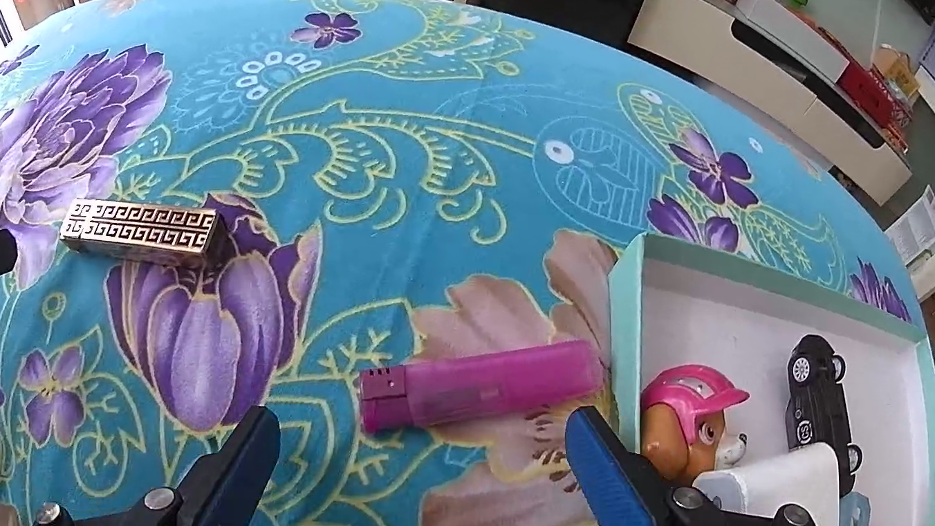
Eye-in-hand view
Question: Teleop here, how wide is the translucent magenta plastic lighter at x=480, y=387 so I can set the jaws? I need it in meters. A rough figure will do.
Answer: 0.02 m

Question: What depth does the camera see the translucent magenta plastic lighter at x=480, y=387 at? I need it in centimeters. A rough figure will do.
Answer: 13 cm

